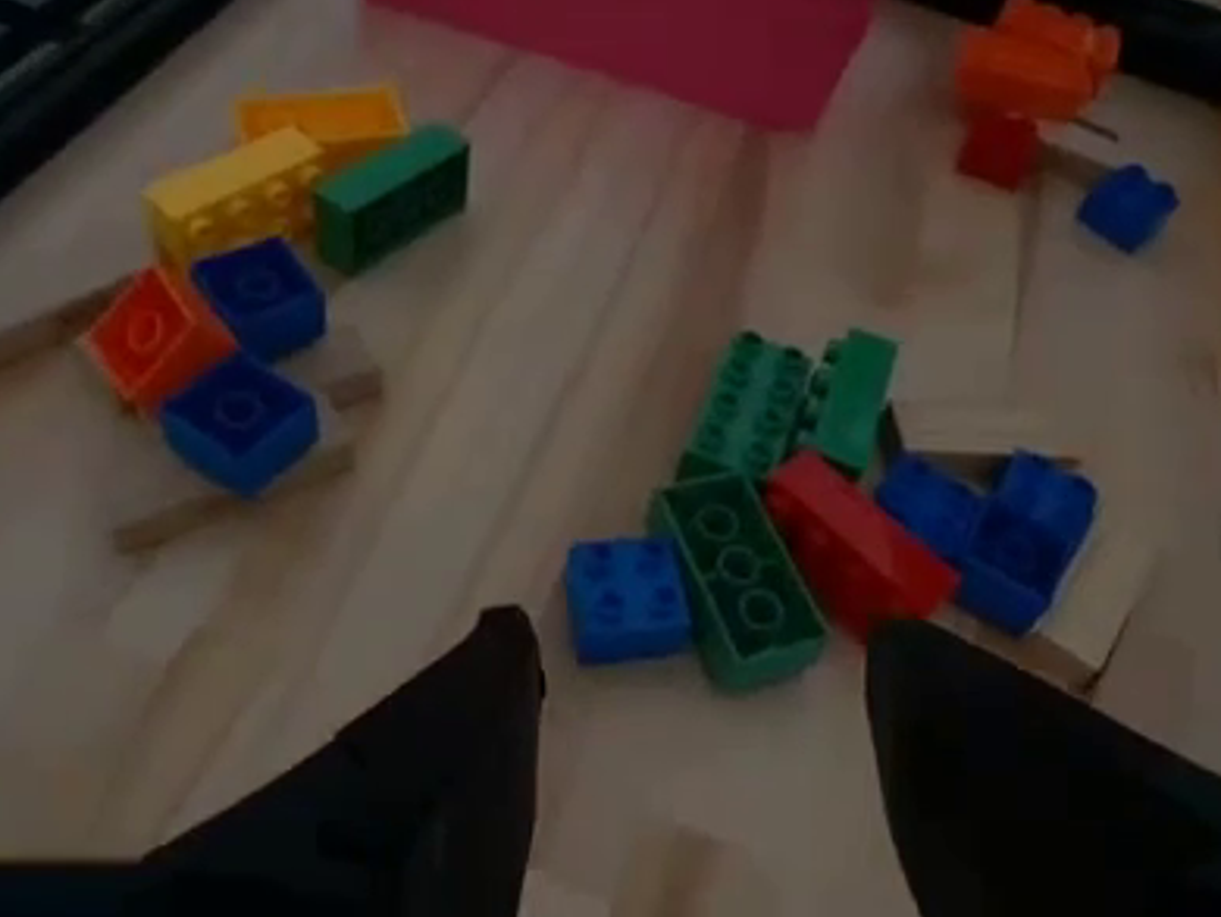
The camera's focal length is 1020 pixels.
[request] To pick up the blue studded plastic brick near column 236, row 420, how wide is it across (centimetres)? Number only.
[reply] 3.7
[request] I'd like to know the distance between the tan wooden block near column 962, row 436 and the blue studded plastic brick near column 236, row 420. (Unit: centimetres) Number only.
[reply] 24.7
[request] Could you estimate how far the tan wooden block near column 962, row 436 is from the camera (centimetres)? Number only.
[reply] 36.8
